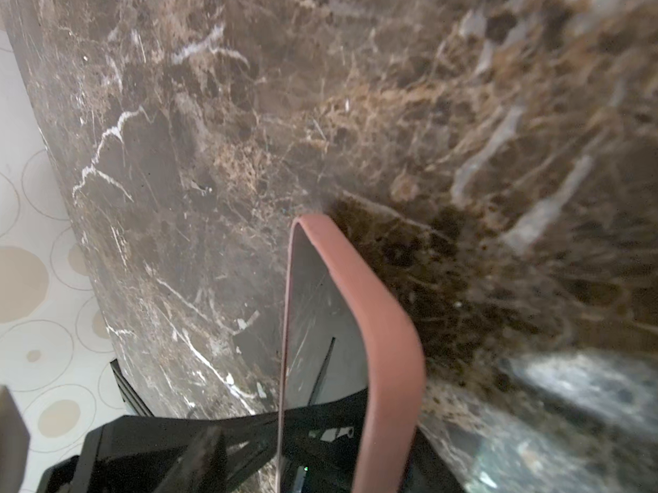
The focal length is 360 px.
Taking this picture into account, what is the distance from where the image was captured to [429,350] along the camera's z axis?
0.109 metres

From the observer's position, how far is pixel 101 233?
370mm

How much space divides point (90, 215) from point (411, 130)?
1.344 feet

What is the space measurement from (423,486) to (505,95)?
0.248ft

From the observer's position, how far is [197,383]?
0.929ft

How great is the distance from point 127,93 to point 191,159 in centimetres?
7.7

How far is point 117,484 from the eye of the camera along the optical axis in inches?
5.85

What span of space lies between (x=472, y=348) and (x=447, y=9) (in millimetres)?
78

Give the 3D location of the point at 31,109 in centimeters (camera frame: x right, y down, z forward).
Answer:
(-42.5, -18.3, 48.4)

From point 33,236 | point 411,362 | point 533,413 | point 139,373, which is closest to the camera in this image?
point 411,362

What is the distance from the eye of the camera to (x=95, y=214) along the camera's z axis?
36.1 cm

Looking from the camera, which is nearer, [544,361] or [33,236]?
[544,361]

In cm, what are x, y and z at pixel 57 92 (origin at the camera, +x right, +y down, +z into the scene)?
(-25.9, -13.8, 32.5)

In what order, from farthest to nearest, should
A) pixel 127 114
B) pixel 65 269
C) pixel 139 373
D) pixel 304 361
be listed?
pixel 65 269
pixel 139 373
pixel 127 114
pixel 304 361

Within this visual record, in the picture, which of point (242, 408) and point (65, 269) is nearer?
point (242, 408)

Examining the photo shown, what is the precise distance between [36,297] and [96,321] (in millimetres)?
94

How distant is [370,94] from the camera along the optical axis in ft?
0.316

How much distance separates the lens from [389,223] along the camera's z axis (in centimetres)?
10.5

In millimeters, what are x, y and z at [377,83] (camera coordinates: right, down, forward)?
(13, -40, 94)

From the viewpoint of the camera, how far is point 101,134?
0.884 feet

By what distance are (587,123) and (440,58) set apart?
32mm

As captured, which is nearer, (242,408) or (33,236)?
(242,408)

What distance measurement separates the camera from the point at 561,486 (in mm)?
94
